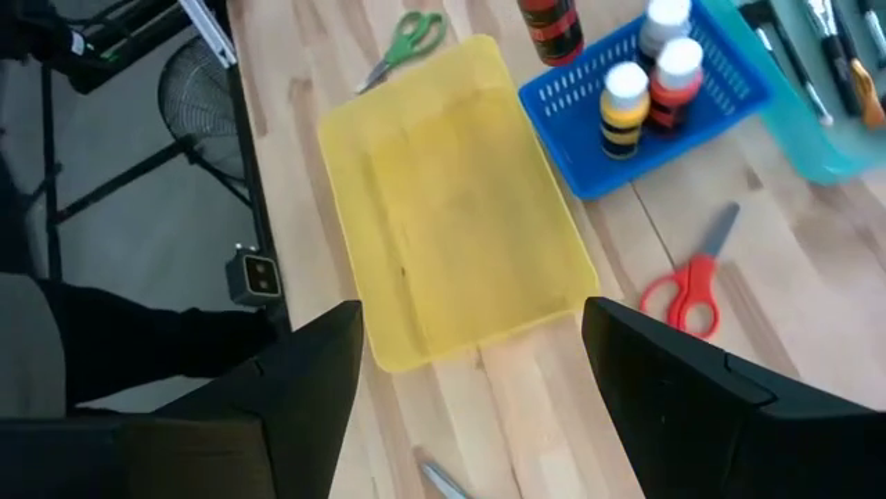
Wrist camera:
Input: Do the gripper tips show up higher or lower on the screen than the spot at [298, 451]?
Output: Higher.
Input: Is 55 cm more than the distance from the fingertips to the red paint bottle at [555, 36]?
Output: Yes.
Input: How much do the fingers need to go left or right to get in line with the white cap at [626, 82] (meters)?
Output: Right by 0.117 m.
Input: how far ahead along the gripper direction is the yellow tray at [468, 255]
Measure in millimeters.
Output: Roughly 303 mm.
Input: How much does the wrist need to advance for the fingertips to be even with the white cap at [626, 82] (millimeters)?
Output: Roughly 231 mm.
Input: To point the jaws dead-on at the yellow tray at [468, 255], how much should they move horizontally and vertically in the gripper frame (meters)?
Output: Right by 0.016 m, then down by 0.102 m.
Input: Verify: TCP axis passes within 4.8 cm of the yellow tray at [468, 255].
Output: No.
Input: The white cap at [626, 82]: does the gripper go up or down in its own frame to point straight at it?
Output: Up.
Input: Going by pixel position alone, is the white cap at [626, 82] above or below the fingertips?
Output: Above.
